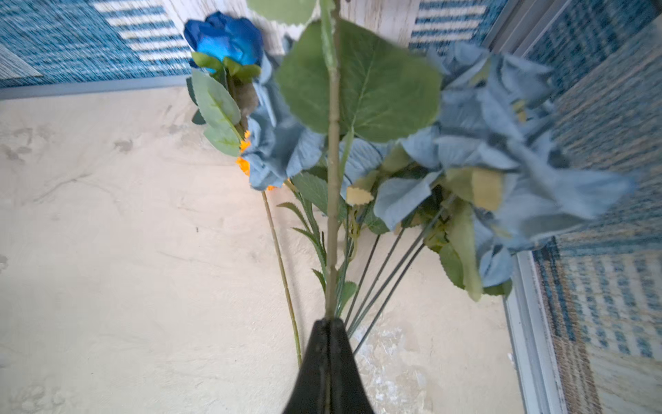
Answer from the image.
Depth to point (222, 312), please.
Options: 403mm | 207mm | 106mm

207mm

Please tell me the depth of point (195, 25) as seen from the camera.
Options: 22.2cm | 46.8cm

22.2cm

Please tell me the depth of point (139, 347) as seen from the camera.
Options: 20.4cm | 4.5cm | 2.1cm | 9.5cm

20.4cm

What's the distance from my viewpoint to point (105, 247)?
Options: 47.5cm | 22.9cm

22.9cm

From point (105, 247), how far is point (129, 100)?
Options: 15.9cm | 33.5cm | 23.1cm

15.9cm

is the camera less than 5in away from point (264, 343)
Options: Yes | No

No

